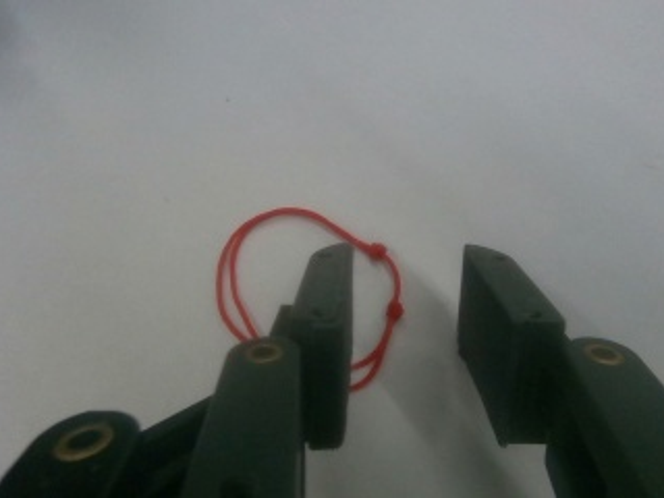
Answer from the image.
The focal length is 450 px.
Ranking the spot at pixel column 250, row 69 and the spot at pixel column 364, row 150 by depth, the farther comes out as the spot at pixel column 250, row 69.
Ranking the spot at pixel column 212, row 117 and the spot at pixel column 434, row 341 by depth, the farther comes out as the spot at pixel column 212, row 117.
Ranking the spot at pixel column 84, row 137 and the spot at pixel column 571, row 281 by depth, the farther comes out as the spot at pixel column 84, row 137.
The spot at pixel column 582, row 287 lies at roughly 12 cm from the camera.
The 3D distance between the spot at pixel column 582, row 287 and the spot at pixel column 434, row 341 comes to 4 cm.
